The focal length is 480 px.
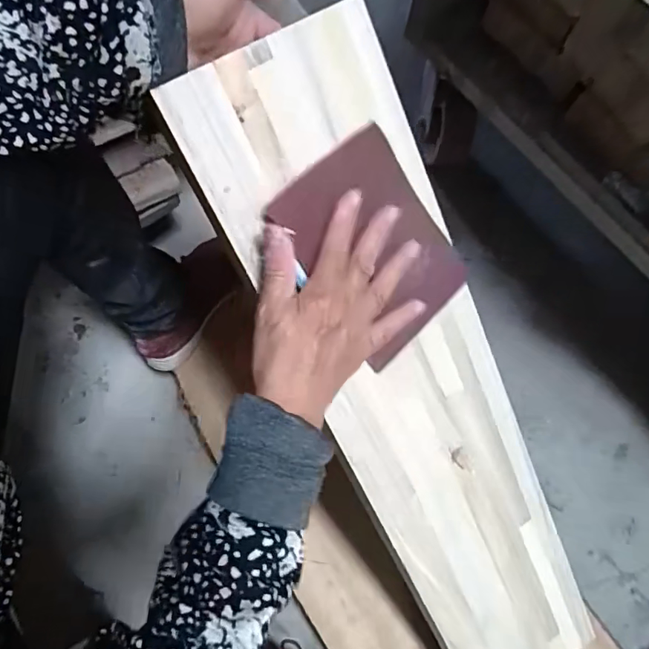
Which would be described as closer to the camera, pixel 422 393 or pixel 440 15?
pixel 422 393

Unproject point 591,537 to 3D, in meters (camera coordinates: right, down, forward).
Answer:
(0.355, 0.288, 0.644)

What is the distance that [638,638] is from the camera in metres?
0.60

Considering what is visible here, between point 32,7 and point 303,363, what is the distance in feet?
0.75

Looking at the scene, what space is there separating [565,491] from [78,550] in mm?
654

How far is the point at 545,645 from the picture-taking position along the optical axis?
0.48 m

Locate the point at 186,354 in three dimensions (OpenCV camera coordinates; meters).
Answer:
(-0.190, 0.044, 0.653)

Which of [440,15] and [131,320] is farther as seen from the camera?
[440,15]

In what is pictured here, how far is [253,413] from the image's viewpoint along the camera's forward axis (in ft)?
0.92

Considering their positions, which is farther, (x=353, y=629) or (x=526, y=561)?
(x=353, y=629)

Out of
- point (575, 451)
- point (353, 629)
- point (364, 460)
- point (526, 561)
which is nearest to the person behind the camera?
point (364, 460)

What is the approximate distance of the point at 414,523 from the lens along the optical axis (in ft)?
1.31

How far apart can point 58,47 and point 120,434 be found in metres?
0.52

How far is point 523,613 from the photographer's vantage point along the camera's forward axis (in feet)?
1.53

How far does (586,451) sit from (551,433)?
5.4 centimetres

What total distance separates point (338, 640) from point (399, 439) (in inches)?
12.05

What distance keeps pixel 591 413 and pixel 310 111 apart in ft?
2.02

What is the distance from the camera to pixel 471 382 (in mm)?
392

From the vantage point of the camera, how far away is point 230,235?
31.4 cm

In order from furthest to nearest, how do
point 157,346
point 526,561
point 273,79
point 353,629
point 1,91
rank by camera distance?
point 157,346, point 353,629, point 526,561, point 273,79, point 1,91

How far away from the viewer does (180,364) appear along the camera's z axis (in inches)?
25.62

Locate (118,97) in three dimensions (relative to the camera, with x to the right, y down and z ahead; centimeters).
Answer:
(-11.7, -12.6, 27.8)

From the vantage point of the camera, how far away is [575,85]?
59.9 centimetres
